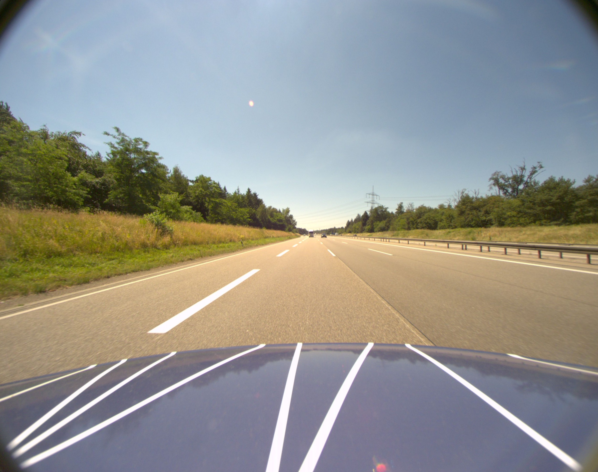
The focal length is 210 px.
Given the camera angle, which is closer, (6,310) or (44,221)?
(6,310)

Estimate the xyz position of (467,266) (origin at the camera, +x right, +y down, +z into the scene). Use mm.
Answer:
(7659, 1279, 9635)

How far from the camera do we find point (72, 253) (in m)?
8.74

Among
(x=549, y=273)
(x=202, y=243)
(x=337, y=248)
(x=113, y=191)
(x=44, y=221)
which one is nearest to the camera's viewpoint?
(x=549, y=273)

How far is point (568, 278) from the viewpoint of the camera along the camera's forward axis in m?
6.87

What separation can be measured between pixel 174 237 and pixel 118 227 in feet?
11.6

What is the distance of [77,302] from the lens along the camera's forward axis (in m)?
5.83

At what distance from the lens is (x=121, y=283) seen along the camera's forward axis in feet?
25.5

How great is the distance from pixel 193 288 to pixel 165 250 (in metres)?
8.43

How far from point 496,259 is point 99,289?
18.1m

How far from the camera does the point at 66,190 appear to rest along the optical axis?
62.7ft

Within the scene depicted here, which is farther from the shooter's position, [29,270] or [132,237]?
[132,237]

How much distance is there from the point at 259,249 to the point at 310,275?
16594 millimetres

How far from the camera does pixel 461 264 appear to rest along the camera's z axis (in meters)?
10.0

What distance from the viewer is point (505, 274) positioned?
25.3 ft

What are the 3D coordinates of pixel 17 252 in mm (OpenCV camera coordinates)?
(-9756, 491, 7249)

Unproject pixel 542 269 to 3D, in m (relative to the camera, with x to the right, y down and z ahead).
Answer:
(9.81, 1.25, 8.52)

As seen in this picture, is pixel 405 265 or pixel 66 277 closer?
pixel 66 277

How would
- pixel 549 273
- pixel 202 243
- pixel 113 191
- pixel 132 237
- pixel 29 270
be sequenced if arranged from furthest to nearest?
pixel 113 191
pixel 202 243
pixel 132 237
pixel 549 273
pixel 29 270

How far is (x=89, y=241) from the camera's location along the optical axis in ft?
31.8

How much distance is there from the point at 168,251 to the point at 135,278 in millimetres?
5691

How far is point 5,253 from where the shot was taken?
6834 millimetres

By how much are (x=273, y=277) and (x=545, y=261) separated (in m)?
13.8
